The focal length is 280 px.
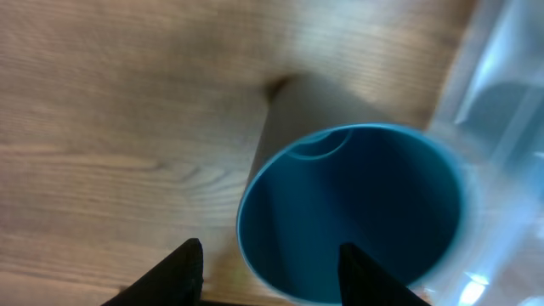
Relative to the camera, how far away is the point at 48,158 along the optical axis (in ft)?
0.942

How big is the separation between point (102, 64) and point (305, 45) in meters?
0.182

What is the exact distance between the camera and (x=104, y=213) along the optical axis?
31.6 centimetres

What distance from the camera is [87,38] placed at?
23.8 centimetres

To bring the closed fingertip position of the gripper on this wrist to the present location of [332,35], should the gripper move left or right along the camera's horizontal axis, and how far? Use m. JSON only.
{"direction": "right", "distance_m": 0.051}

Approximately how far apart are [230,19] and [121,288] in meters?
0.365

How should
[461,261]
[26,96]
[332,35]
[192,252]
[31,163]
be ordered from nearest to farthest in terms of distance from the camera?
[192,252] < [332,35] < [26,96] < [31,163] < [461,261]

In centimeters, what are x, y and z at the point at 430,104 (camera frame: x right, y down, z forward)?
(14.7, -4.7, 25.7)

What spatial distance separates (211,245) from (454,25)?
1.086 feet

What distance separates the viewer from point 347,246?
89mm

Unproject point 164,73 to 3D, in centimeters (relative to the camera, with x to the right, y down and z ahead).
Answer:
(-9.9, -7.3, 25.0)

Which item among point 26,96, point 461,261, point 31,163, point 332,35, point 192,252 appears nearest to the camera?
point 192,252

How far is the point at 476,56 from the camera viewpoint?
0.779 ft

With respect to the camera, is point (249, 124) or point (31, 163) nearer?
point (249, 124)

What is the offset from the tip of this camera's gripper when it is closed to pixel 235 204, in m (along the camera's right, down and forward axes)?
(-0.042, 0.022, 0.213)

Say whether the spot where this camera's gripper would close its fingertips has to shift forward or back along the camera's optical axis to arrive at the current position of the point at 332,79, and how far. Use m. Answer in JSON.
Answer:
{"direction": "forward", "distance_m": 0.154}

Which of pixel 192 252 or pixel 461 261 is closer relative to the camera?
pixel 192 252

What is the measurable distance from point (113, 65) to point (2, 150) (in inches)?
6.36

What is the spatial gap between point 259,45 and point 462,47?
0.574ft

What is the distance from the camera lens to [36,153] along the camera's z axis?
11.22 inches

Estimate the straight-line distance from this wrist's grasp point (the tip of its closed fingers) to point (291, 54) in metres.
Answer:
0.190

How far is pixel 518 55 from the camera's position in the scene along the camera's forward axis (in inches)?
9.32

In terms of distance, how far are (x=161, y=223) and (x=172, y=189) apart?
5.2 cm

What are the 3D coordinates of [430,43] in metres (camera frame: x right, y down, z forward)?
(0.135, -0.095, 0.235)

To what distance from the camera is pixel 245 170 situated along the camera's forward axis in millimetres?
289

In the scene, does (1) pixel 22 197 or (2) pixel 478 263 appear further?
(2) pixel 478 263

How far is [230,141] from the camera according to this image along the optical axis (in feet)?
0.907
